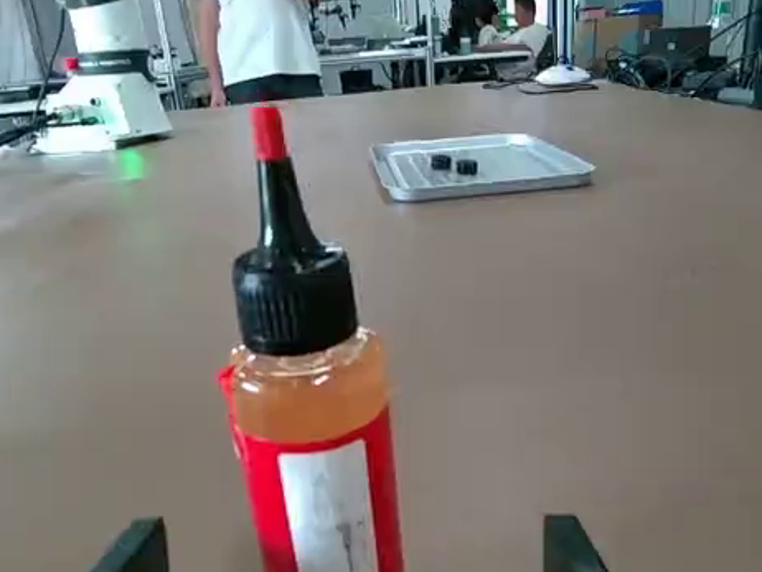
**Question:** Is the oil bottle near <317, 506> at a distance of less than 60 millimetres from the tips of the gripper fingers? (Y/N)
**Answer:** Y

